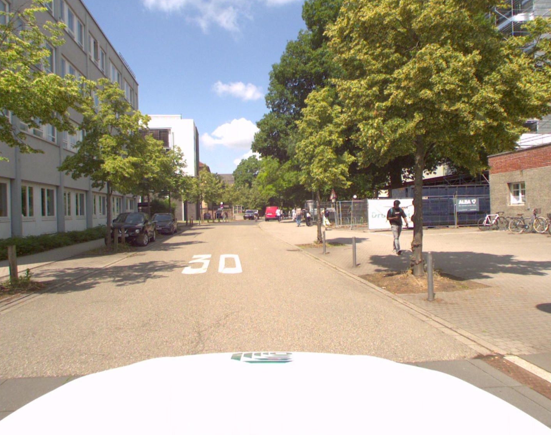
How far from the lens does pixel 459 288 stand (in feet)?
23.3

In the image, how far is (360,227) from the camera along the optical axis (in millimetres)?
28238

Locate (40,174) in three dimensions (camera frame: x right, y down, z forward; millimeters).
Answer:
(-12191, -2211, 18848)

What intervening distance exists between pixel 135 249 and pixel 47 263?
4454mm

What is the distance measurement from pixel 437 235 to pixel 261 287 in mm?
13775

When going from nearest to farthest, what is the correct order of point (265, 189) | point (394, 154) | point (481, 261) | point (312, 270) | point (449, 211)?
point (394, 154) < point (312, 270) < point (481, 261) < point (449, 211) < point (265, 189)

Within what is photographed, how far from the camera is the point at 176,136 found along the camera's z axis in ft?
208

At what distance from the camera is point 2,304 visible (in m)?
6.18

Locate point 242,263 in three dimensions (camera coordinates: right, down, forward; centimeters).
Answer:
(-97, 131, 1079)

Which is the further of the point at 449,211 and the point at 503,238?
the point at 449,211

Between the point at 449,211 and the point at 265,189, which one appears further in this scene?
the point at 265,189

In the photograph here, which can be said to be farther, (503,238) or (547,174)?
(547,174)

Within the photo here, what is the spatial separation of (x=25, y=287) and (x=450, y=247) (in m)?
12.8

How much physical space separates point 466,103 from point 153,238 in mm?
16501

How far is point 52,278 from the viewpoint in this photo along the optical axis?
8.82 meters

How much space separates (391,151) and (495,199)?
1576 centimetres

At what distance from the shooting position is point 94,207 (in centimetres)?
2742

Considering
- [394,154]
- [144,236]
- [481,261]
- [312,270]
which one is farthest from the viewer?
[144,236]

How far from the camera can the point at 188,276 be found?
28.1 feet

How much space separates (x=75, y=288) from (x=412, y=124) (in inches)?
288

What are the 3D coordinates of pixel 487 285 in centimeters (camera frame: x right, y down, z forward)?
(395, 127, 731)

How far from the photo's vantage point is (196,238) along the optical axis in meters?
21.6

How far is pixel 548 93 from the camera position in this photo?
6247mm
